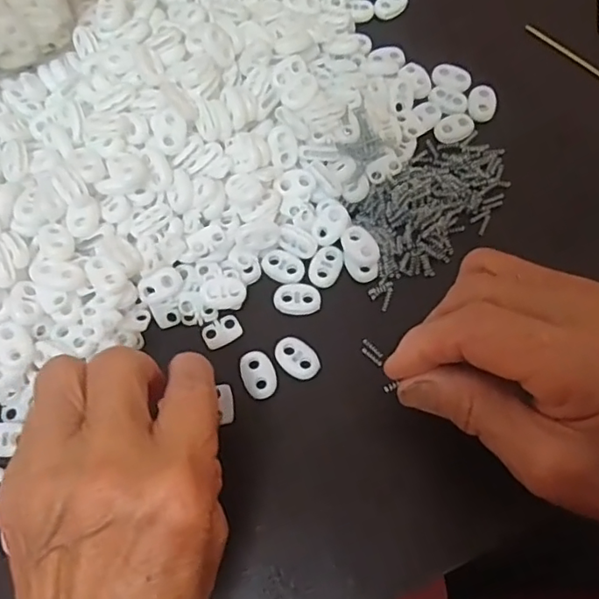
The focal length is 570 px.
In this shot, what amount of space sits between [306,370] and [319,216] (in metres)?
0.08

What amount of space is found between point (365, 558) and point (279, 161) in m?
0.19

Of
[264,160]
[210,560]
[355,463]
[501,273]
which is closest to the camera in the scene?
[210,560]

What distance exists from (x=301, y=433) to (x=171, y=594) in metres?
0.10

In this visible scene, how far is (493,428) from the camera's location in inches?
7.76

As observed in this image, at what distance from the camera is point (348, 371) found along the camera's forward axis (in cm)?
26.6

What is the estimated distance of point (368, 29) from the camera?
1.135 feet

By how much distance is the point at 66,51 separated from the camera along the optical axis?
1.005 ft

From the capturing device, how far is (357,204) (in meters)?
0.30

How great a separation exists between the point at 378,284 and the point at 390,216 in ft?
0.12

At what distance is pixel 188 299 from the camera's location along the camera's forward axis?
0.898ft

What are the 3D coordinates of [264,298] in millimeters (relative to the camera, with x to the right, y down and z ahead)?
(-18, -1, 280)

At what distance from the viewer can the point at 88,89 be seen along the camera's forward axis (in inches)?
11.26

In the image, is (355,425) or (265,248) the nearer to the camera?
(355,425)

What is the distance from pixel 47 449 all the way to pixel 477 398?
145mm

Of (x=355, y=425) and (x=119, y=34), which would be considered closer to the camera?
(x=355, y=425)

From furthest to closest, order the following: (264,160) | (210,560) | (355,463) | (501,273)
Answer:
(264,160)
(355,463)
(501,273)
(210,560)

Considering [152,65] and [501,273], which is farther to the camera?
[152,65]

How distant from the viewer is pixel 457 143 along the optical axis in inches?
12.33

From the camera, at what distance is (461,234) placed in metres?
0.29

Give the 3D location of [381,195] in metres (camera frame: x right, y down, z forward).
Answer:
(0.043, -0.054, 0.294)

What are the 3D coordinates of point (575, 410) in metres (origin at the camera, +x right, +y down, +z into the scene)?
(0.085, 0.034, 0.173)

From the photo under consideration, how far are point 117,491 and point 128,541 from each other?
15 mm
